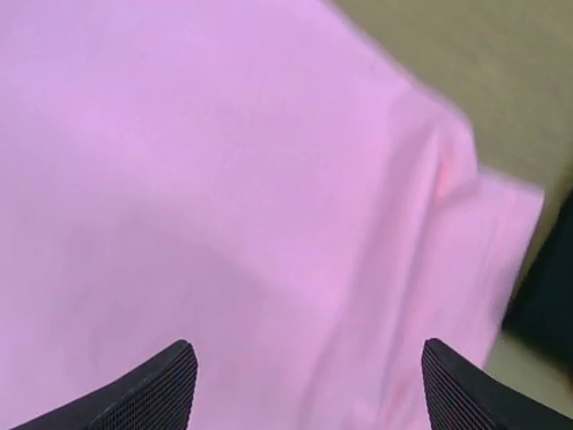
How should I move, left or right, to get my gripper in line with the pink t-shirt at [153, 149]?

I'd say left.

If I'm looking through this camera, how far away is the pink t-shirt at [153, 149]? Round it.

Roughly 11 inches.

